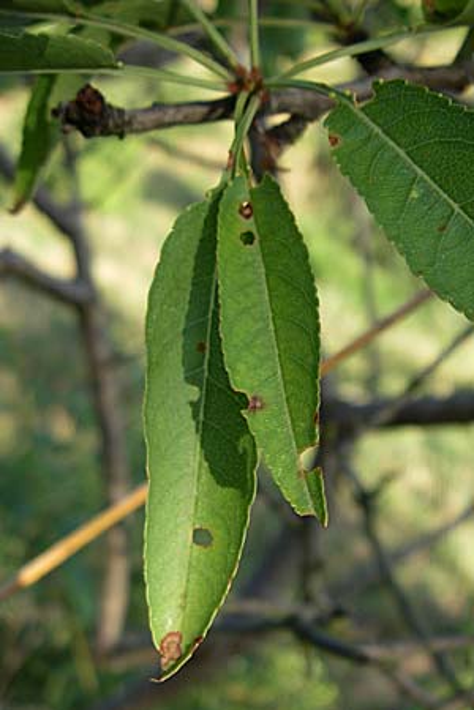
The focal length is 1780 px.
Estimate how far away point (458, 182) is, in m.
0.323
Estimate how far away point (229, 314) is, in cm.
32.0
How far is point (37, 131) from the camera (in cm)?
38.7
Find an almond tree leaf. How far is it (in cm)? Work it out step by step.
Position in the image: (193, 445)
Edge pixels: (165, 677), (198, 204)
Span in the image = √((198 − 165)² + (677 − 204)²) = 474 px
True span ≈ 8.8 cm
Depth = focal length × true span ÷ span in the image = 1780 × 8.8 ÷ 474 = 33.0 cm
